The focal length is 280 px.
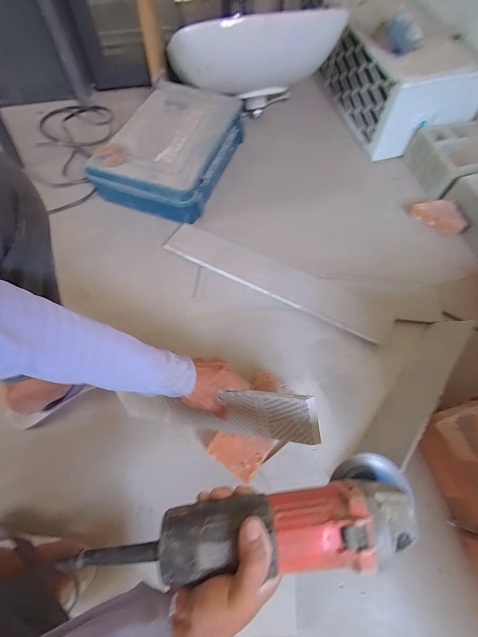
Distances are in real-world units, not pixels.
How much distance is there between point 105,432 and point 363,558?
0.508 meters

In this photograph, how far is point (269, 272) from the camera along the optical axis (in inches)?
27.94

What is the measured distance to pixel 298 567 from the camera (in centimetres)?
24.5

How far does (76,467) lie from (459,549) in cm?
71.3

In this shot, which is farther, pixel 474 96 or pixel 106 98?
pixel 106 98

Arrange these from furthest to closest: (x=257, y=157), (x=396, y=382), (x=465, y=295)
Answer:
(x=257, y=157)
(x=465, y=295)
(x=396, y=382)

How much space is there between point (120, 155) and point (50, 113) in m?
0.524

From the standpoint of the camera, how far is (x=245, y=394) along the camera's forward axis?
0.424m

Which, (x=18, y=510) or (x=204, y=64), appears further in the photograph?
(x=204, y=64)

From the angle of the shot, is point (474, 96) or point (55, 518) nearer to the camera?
point (55, 518)

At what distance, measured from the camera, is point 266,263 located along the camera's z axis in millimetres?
721

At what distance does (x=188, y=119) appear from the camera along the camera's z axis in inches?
33.64

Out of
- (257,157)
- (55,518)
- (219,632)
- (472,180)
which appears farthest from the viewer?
(257,157)

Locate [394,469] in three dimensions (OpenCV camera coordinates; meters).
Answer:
(0.176, 0.170, 0.311)

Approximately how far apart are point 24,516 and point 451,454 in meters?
0.763

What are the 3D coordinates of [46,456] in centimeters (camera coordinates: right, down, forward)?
(-37.6, 27.1, 56.0)

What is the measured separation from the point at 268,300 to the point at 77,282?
0.484m

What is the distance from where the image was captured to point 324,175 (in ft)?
3.469

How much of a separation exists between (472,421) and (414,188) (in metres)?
0.702

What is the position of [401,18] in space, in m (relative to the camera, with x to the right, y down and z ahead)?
(0.467, -0.858, 0.808)

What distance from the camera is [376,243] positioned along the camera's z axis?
0.797 m

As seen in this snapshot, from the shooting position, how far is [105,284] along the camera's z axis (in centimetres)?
72.9

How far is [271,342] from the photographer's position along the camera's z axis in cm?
65.1
